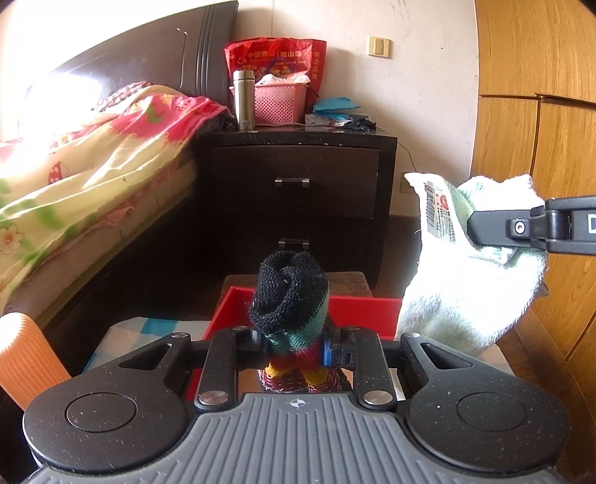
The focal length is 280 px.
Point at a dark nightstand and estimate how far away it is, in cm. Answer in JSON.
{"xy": [303, 188], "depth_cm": 70.8}
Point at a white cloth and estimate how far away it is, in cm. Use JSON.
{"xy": [468, 293], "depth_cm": 12.1}
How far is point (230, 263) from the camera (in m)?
0.859
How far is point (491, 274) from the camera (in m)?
0.112
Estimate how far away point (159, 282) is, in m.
0.565
